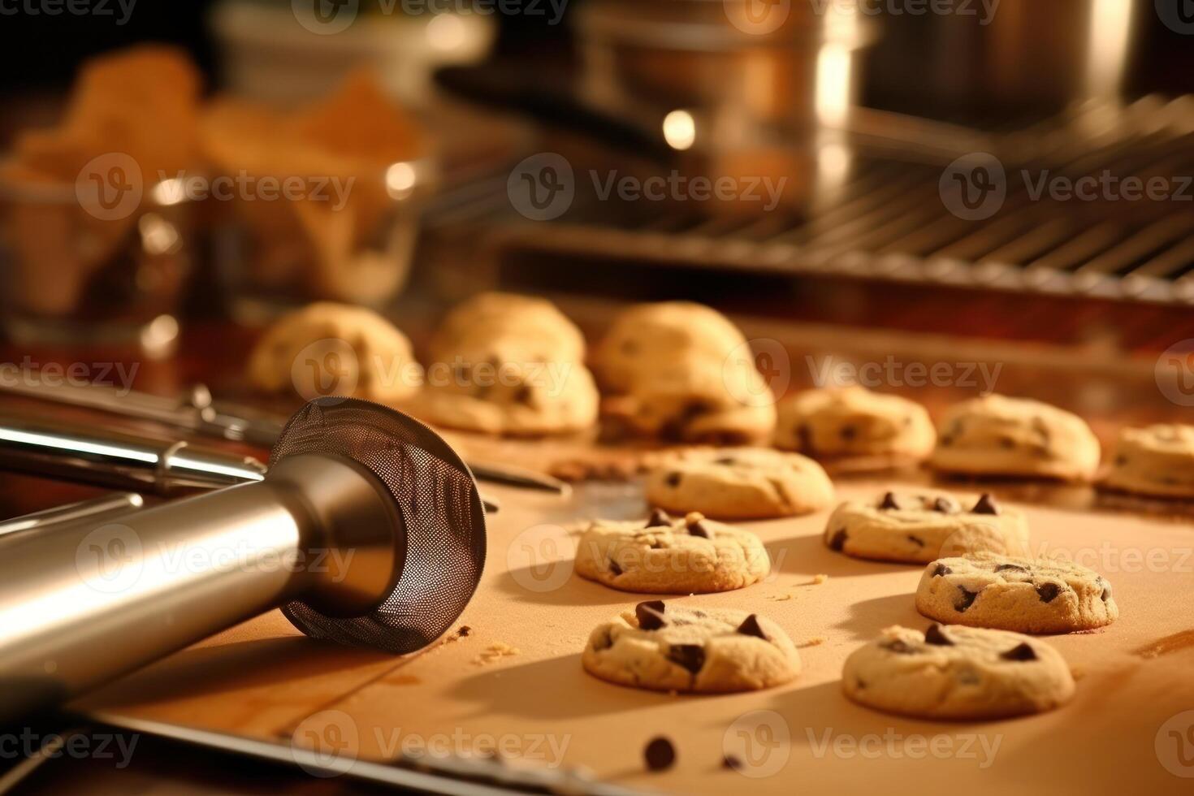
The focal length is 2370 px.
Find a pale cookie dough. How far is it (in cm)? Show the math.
Pixel: (957, 674)
Edge pixels: (842, 669), (1071, 677)
Apparent size = √((1071 − 842)² + (677 − 669)²) = 229 px
True size ≈ 6.2 cm
Depth = focal length × true size / apparent size = 2370 × 6.2 / 229 = 64.2 cm
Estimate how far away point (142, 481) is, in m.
0.739
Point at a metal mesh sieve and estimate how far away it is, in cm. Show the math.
Pixel: (421, 510)
Edge pixels: (365, 402), (432, 638)
Apparent size = √((432 − 365)² + (638 − 402)²) = 245 px
True size ≈ 6.9 cm
Depth = focal length × true size / apparent size = 2370 × 6.9 / 245 = 66.7 cm
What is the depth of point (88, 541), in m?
0.616
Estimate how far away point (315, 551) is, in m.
0.658
